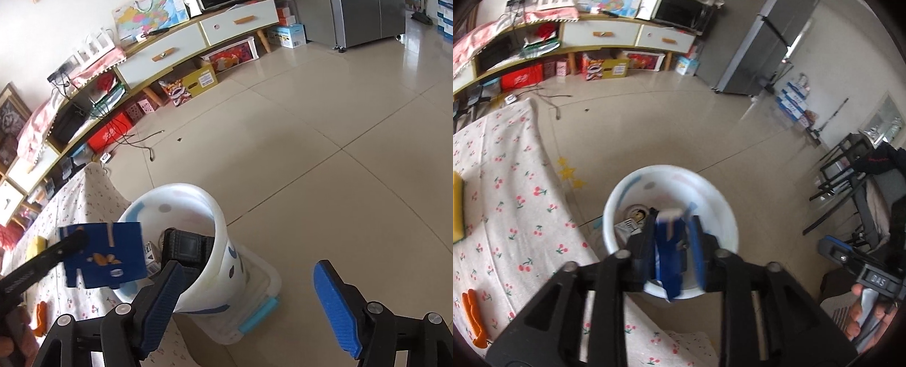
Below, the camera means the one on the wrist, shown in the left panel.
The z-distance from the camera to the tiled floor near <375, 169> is 551mm.
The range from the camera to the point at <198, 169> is 783mm.
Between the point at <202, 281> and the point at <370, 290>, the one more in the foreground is the point at <202, 281>.
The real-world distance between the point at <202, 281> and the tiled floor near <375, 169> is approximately 586mm.
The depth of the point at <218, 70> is 1221mm.
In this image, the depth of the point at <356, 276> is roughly 412mm.
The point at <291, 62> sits 1089mm from the camera.
